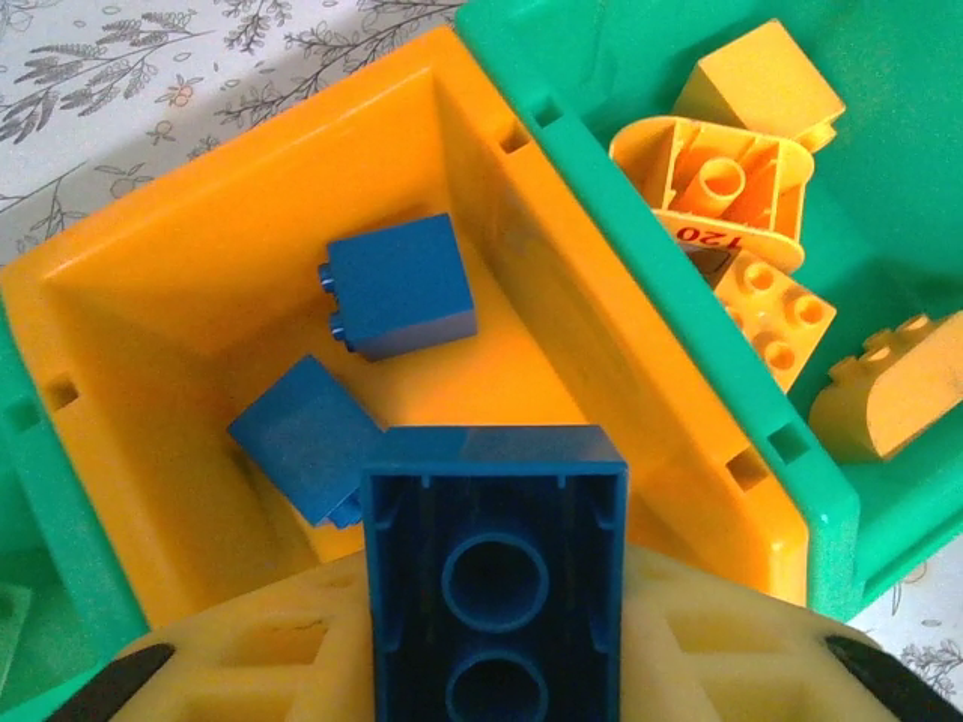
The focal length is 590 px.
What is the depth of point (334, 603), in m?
0.07
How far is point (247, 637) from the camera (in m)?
0.07
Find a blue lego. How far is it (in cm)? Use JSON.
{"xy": [497, 522], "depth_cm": 8.1}
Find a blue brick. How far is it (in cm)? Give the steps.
Pixel: (306, 432)
Edges: (278, 486), (363, 409)
Apparent size = sqrt((363 - 278)^2 + (486 - 409)^2) = 115 px
Physical size ≈ 3.1 cm
Depth = focal length * physical size / apparent size = 590 * 3.1 / 115 = 15.9 cm
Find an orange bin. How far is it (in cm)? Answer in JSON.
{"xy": [158, 316], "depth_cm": 15.8}
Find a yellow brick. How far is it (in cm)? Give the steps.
Pixel: (757, 83)
Edges: (701, 60), (839, 98)
Apparent size = sqrt((839 - 701)^2 + (98 - 60)^2) = 143 px
Physical size ≈ 4.5 cm
Depth = focal length * physical size / apparent size = 590 * 4.5 / 143 = 18.6 cm
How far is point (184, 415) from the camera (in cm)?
15.6
